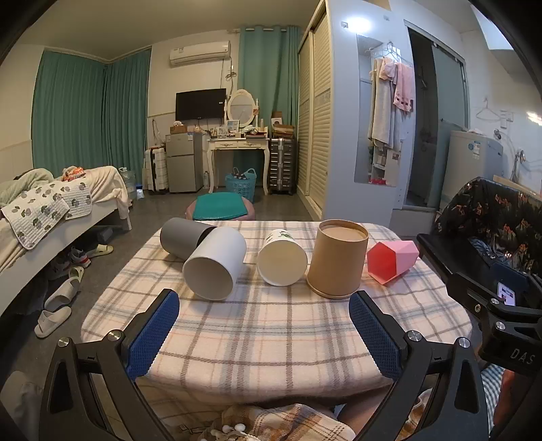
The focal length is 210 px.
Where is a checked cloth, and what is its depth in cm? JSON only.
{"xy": [266, 343], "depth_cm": 20.6}
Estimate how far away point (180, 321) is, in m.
0.23
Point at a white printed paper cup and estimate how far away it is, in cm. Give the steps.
Position in the image: (281, 262)
Edges: (260, 276), (298, 244)
Apparent size = √((298 − 260)² + (276 − 244)²) = 50 px
Physical size ≈ 7.1 cm
Distance from the camera = focal length × physical size ÷ apparent size = 210 × 7.1 ÷ 50 = 29.8 cm
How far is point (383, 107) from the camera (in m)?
1.07
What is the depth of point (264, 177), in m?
2.48
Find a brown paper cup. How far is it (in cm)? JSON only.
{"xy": [335, 268], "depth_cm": 25.8}
